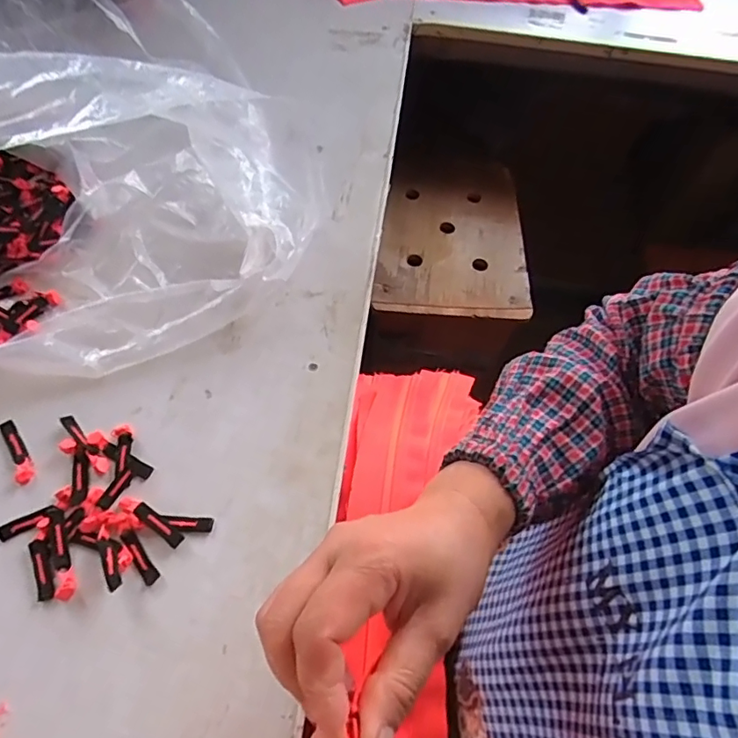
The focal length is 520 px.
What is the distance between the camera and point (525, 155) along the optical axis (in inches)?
43.99

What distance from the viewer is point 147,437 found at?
0.46 meters

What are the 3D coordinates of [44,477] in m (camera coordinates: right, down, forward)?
(-0.277, 0.092, 0.443)

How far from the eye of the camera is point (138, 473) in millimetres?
444

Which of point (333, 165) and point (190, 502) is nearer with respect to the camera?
point (190, 502)

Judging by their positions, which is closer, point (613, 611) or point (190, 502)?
point (613, 611)

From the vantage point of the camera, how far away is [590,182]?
1.19 metres

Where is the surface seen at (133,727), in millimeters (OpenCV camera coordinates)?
(-165, 250, 363)

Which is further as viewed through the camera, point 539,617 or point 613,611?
point 539,617

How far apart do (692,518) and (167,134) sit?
2.199 feet

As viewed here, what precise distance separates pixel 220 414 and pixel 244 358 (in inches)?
2.44

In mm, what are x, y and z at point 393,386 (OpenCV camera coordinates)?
(27, 19, 576)

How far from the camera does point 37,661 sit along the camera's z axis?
0.38 meters

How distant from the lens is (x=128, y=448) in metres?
0.46

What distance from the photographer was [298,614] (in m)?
0.21

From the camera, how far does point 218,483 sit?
17.46 inches

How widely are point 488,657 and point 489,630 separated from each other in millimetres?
17

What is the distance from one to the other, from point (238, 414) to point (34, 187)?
1.241ft

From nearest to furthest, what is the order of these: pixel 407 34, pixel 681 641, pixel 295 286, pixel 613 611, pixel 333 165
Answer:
pixel 681 641
pixel 613 611
pixel 295 286
pixel 333 165
pixel 407 34

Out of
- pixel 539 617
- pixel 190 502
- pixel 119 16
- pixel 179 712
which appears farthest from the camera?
pixel 119 16

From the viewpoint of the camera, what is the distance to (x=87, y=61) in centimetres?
52.0

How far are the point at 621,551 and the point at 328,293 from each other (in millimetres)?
374

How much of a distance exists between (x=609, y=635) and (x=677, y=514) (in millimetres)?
79
